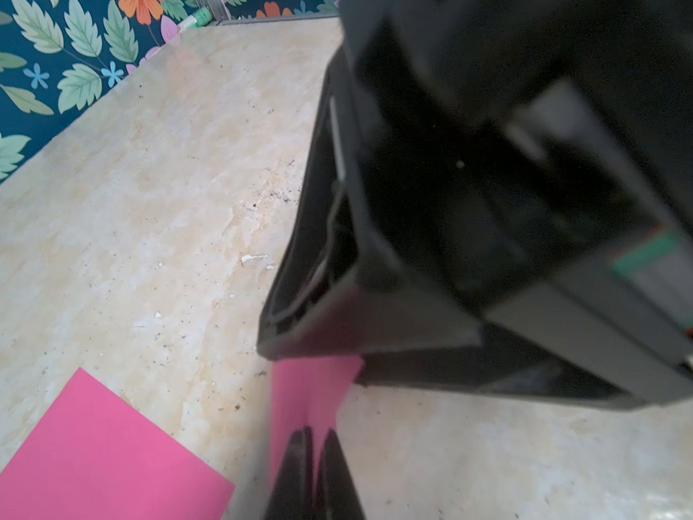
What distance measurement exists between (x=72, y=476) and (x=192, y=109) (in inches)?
13.76

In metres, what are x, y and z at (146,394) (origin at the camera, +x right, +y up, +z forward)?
(-0.120, -0.075, 0.194)

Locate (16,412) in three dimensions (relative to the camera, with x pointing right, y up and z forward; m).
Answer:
(-0.220, -0.095, 0.208)

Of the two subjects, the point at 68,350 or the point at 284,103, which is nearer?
the point at 68,350

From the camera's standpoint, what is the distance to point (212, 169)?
30.6 centimetres

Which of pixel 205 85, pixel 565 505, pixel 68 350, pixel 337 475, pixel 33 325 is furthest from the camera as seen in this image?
pixel 205 85

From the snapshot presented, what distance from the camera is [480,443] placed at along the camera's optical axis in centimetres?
14.8

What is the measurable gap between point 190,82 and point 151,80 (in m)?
0.092

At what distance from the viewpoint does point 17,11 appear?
0.394 meters

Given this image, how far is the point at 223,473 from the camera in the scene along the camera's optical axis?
0.162 meters

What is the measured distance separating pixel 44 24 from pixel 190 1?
0.236 metres

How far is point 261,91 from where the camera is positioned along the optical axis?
0.365 metres

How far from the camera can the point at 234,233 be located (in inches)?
9.91

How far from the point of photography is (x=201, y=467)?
0.543ft

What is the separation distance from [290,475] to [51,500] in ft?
0.632

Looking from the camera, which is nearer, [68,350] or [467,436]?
[467,436]

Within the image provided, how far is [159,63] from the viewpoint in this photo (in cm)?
50.2

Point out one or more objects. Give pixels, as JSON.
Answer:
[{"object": "loose pink sheet", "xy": [311, 395]}]
